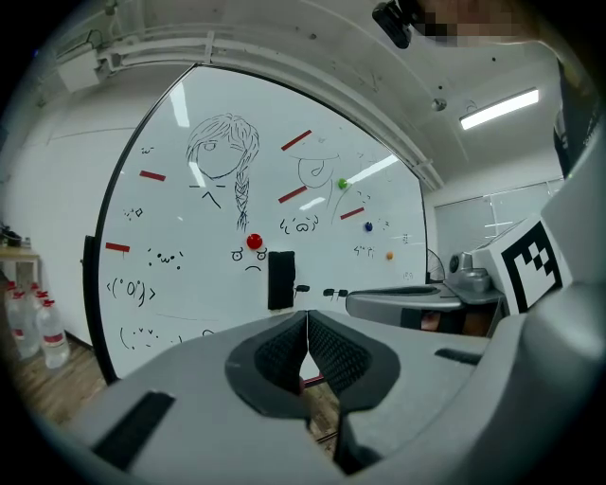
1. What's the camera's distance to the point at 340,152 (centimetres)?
40.0cm
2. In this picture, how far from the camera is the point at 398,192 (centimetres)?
53.6cm
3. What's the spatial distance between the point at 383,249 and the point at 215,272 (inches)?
19.0in
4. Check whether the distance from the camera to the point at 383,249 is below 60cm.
yes
